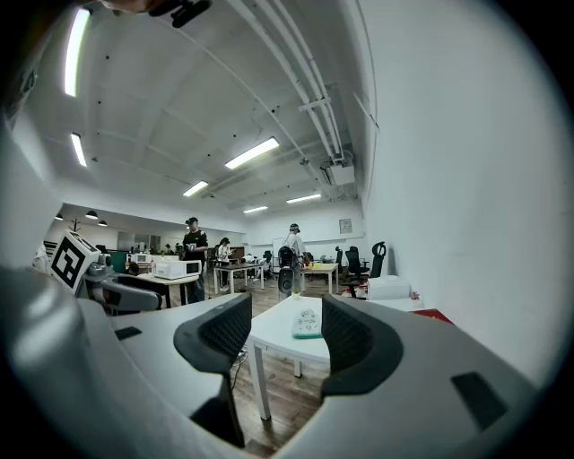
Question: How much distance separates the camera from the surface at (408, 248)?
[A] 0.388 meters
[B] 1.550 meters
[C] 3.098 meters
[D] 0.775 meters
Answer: D

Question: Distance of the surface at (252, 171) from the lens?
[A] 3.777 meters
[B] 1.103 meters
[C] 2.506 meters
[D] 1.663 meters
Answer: A

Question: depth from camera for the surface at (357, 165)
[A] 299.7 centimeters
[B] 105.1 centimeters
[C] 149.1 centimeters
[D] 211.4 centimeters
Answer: A

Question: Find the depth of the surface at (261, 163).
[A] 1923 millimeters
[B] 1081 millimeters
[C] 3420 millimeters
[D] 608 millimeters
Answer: C

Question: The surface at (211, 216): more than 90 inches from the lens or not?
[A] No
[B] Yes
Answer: B

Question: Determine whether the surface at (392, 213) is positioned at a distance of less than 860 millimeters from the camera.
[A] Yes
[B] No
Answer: B

